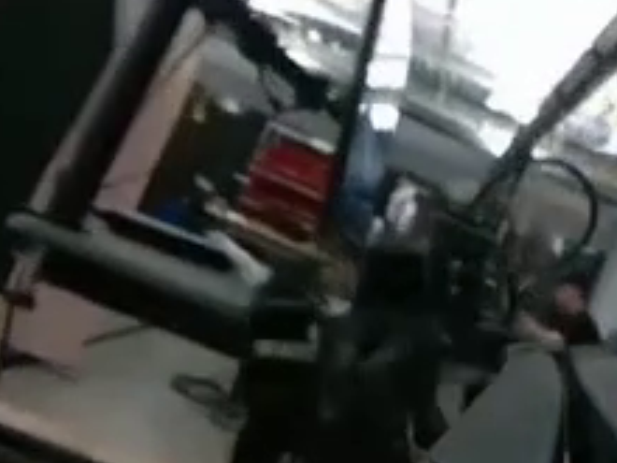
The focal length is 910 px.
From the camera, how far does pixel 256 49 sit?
4.452 feet

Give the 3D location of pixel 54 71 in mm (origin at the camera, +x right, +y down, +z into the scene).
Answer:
(-947, -615, 3722)

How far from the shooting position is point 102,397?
12.115 feet

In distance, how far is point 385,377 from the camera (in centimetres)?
54.0

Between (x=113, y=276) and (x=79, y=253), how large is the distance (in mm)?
47

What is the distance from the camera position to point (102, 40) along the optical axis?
148.60 inches

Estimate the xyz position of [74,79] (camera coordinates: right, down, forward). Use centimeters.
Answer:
(-88.1, -58.8, 374.4)

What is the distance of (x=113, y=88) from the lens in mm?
1206

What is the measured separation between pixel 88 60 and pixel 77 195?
2690 mm

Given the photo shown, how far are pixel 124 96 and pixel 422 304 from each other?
709 mm

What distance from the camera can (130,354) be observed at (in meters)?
4.415

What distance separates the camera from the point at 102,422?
3446 millimetres

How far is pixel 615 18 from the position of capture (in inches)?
164.13

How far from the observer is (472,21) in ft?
14.542

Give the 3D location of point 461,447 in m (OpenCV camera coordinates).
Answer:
(0.013, 0.018, 0.076)
